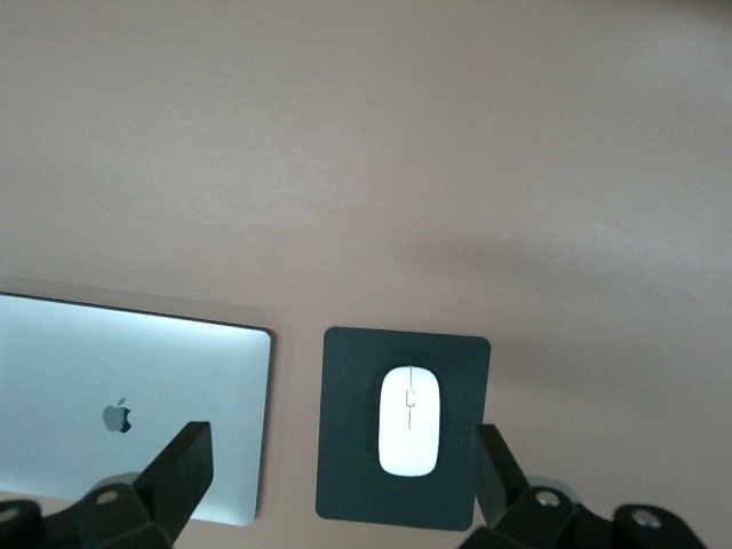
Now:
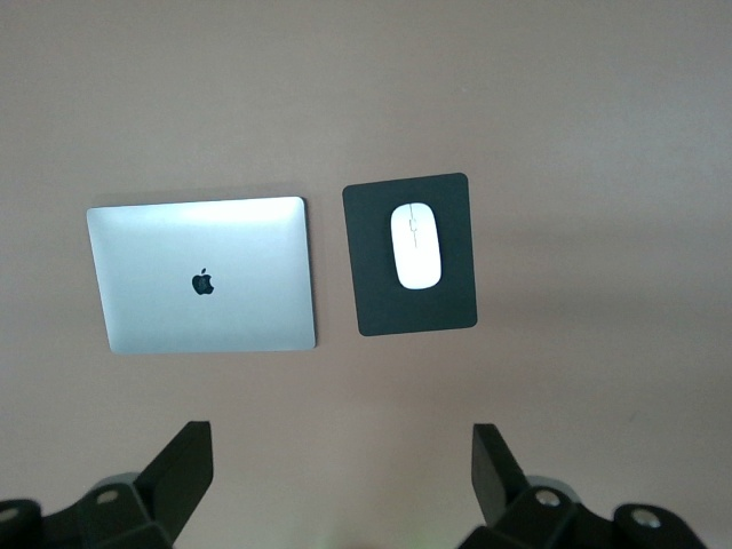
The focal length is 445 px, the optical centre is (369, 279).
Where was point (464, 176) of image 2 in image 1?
[487, 343]
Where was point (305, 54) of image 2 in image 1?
[308, 151]
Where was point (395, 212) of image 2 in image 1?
[390, 374]
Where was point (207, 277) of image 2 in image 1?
[124, 411]
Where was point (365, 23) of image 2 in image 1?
[392, 128]
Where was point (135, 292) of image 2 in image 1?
[22, 411]
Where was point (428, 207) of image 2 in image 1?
[433, 376]
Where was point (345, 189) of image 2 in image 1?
[330, 330]
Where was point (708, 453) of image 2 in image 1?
out of view
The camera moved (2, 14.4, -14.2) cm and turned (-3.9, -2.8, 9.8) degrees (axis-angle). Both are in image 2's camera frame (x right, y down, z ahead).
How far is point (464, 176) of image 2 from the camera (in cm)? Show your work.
Match in image 1: (487, 343)
Lens distortion: small
Without the rotation = (487, 343) rotated by (3.9, 2.8, -9.8) degrees = (516, 290)
Shift in y = 290 - 176 = 114 px
Pixels from centre = 290 - 279 = 11 px
Depth = (focal length * move down - pixels from centre * move ahead) / shift = (445 * 14.4 - 11 * (-14.2)) / 114 = (6408 - (-156.2)) / 114 = 6564.2 / 114 = 57.6 cm
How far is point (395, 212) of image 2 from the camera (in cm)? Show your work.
Match in image 1: (390, 374)
Lens distortion: small
Without the rotation = (390, 374) rotated by (3.9, 2.8, -9.8) degrees = (425, 336)
Shift in y = 336 - 212 = 124 px
Pixels from centre = 336 - 279 = 57 px
Depth = (focal length * move down - pixels from centre * move ahead) / shift = (445 * 14.4 - 57 * (-14.2)) / 124 = (6408 - (-809.4)) / 124 = 7217.4 / 124 = 58.2 cm
